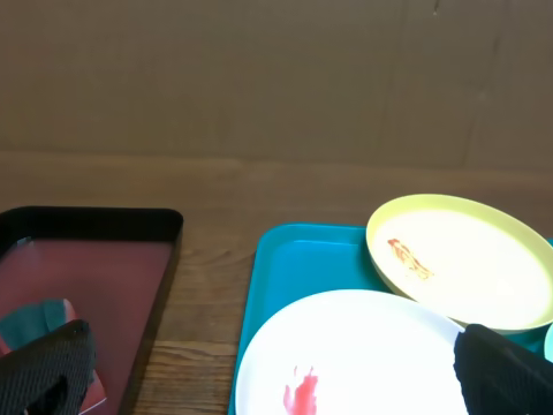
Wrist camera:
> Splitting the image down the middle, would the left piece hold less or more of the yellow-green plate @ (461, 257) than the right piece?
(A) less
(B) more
A
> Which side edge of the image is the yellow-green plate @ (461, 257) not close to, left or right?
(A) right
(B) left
B
